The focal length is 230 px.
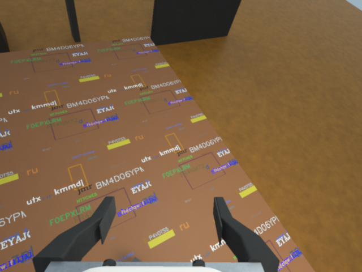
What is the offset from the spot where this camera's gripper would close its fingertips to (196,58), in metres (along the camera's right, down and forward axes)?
(0.139, -0.704, 1.794)

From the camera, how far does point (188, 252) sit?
42.3 cm

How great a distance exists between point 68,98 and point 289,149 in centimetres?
144.4

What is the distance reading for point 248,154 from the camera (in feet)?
4.780

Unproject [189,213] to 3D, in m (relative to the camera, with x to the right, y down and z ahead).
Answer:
(0.018, 0.159, 0.465)

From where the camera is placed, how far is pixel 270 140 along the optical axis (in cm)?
157.2

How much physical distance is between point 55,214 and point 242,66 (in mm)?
1934

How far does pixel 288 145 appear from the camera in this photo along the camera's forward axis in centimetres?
157.7

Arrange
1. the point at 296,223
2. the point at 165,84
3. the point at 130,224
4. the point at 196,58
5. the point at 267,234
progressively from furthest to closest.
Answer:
the point at 196,58 → the point at 296,223 → the point at 165,84 → the point at 267,234 → the point at 130,224

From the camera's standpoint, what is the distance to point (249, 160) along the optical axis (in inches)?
56.46

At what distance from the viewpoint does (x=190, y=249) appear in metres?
0.427

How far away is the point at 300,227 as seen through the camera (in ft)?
4.080

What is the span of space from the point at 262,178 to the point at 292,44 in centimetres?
179.9

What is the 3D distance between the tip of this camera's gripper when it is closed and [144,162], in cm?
37.8

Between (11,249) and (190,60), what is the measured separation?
177.1cm

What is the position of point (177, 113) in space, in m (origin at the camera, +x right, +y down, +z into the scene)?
(-0.010, -0.062, 0.615)

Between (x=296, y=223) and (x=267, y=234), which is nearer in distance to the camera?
(x=267, y=234)

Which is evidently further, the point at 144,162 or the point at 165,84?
the point at 165,84

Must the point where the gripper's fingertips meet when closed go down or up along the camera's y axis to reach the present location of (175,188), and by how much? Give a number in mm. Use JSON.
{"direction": "down", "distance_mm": 71}

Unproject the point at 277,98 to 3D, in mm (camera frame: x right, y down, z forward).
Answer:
(785, -303, 1848)

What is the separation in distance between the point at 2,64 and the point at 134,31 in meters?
1.569

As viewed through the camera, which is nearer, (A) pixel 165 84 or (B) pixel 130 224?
(B) pixel 130 224

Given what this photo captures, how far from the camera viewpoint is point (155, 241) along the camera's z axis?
0.422 m

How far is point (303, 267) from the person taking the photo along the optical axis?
451mm

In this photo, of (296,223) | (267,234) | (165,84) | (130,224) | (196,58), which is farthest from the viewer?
(196,58)

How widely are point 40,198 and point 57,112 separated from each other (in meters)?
0.209

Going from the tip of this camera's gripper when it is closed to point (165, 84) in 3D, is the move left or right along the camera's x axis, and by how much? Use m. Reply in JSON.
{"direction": "left", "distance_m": 0.036}
